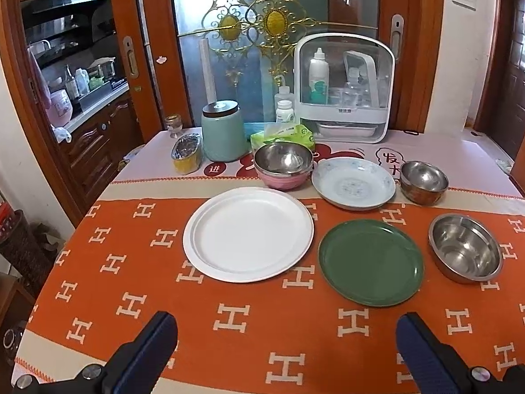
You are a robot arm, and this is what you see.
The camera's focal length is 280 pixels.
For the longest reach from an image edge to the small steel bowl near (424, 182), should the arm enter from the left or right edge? Left
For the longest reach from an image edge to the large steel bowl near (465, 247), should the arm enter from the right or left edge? Left
